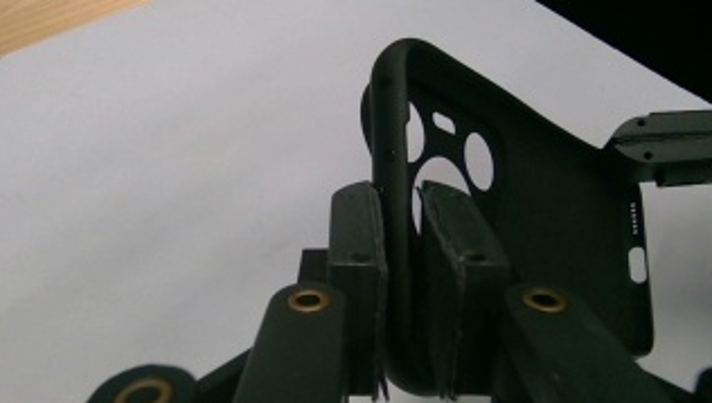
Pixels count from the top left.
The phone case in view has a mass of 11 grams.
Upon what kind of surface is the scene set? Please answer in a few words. A plain white surface
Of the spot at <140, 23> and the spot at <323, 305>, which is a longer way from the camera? spot at <140, 23>
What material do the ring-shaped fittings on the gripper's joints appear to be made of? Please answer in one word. Metal
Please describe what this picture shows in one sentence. A black robotic gripper holds the edge of a black phone case above a white surface, while another dark implement touches the case at the right.
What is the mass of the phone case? 11 grams
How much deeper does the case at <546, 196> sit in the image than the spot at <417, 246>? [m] 0.091
